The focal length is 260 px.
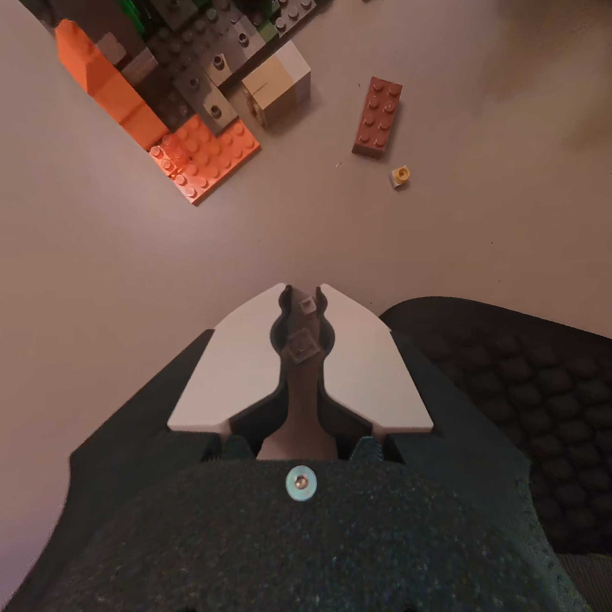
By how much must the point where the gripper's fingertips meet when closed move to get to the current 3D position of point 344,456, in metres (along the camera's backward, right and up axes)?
(-0.004, 0.023, -0.096)

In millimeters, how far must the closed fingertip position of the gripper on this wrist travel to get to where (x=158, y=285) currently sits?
82

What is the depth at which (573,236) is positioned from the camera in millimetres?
145

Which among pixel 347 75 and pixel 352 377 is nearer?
pixel 352 377

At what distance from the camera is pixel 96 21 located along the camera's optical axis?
0.301 ft

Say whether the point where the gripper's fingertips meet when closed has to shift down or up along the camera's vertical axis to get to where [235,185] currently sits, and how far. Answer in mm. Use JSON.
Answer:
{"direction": "up", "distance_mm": 57}

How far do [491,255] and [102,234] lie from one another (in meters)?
0.218

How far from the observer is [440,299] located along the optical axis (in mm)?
138

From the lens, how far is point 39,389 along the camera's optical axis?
15.0 cm

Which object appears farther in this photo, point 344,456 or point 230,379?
point 344,456

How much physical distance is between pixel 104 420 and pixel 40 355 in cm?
5.2

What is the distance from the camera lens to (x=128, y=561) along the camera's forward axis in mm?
40

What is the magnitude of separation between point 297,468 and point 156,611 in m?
0.027

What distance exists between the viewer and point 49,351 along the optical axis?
148mm

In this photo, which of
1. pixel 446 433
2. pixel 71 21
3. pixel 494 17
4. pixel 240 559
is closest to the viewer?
pixel 240 559

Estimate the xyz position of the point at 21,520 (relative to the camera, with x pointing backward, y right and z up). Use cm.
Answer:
(-15.8, -17.5, -13.2)

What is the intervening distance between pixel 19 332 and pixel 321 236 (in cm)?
18.0

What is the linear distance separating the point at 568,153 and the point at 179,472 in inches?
8.82

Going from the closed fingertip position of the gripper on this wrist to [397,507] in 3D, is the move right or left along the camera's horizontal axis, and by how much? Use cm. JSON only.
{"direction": "right", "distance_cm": 1.8}

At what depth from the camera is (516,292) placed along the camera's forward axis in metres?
0.148

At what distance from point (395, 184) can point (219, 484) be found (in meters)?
0.147

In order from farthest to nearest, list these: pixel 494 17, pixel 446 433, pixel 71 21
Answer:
1. pixel 494 17
2. pixel 71 21
3. pixel 446 433

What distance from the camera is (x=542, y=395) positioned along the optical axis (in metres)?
0.134

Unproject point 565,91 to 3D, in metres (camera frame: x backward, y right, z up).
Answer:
(-0.137, 0.138, 0.114)

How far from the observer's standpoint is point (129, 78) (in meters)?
0.114

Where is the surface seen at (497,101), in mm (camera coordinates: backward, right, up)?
(-137, 102, 109)

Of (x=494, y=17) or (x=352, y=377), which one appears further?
(x=494, y=17)
